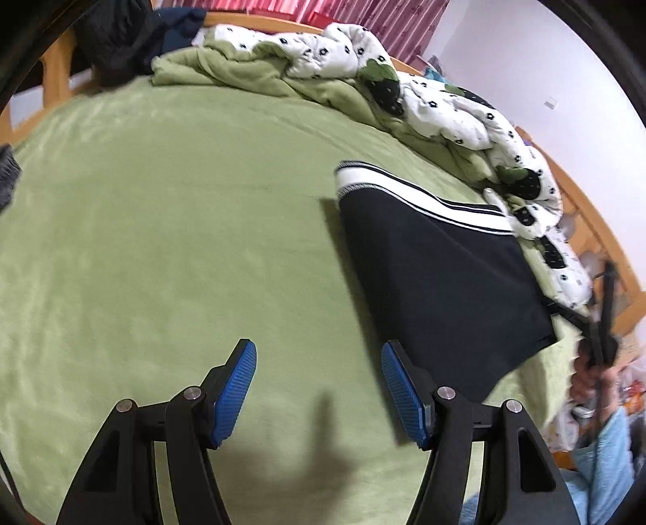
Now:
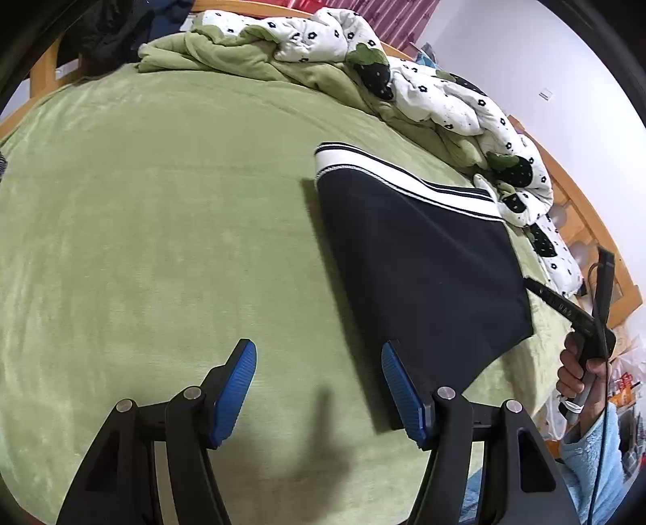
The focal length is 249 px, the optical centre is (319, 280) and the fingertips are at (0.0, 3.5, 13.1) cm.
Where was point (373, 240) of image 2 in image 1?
[394, 262]
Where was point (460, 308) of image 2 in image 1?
[475, 325]
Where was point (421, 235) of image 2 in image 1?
[438, 255]
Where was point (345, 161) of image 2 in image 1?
[366, 180]
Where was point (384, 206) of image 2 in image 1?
[404, 224]
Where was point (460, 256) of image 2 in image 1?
[474, 275]
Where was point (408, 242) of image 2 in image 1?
[426, 263]
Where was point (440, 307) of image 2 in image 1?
[457, 324]
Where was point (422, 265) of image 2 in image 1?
[439, 284]
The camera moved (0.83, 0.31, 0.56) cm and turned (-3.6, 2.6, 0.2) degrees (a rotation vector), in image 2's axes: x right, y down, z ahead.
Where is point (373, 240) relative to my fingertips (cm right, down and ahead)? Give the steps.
Match in image 1: (394, 262)
Lens distortion: small
Without the rotation = (394, 262) rotated by (3.6, -2.6, -0.2) degrees = (382, 246)
Shift in x = 382 - 373 = 9 px, too small to triangulate
Depth by eye ≈ 20.9 cm
Right of the camera = (x - centre x) × depth / focal length = (373 - 319) × 20.9 / 249 = 4.5 cm
Down from the camera = (y - centre y) × depth / focal length = (240 - 280) × 20.9 / 249 = -3.4 cm
From the fingertips = (right, down, depth) - fingertips = (4.5, -3.4, 20.9) - (0.0, 3.5, 13.1) = (4.5, -6.9, 7.8) cm
Between the fingers? no
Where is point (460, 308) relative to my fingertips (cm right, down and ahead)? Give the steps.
Match in image 1: (475, 325)
Lens distortion: too large to triangulate
Depth by eye ≈ 21.5 cm
Right of the camera ≈ 13.7 cm
Down from the camera ≈ 2.7 cm
From the fingertips = (right, down, depth) - fingertips = (13.7, 2.7, 21.5) - (0.0, 3.5, 13.1) = (13.7, -0.8, 8.4) cm
Between the fingers? no
